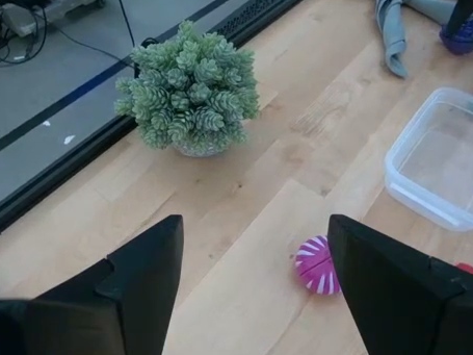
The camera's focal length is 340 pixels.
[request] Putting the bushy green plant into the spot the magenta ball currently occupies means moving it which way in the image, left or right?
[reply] right
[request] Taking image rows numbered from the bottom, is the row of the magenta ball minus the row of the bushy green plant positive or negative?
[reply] negative
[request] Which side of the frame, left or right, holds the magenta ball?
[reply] right
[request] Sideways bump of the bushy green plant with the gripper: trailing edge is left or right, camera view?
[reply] right
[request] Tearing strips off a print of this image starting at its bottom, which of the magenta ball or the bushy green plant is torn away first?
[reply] the magenta ball
